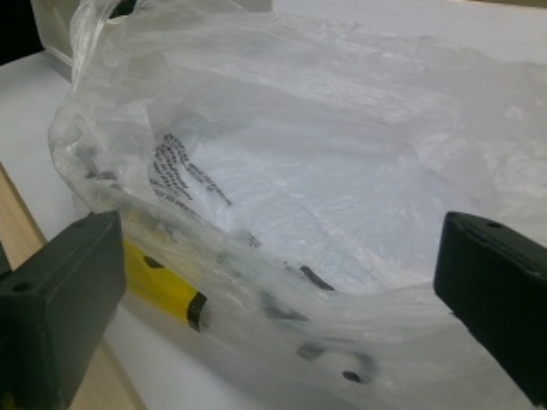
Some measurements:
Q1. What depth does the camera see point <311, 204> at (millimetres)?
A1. around 228 mm

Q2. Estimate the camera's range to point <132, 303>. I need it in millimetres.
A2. around 197 mm

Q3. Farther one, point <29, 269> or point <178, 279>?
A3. point <178, 279>

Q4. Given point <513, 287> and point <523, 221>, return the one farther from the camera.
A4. point <523, 221>

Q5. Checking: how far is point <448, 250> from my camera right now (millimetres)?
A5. around 97 mm

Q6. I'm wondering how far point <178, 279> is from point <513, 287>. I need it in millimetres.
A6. around 123 mm

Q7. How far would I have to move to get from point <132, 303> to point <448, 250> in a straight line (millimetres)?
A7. around 163 mm

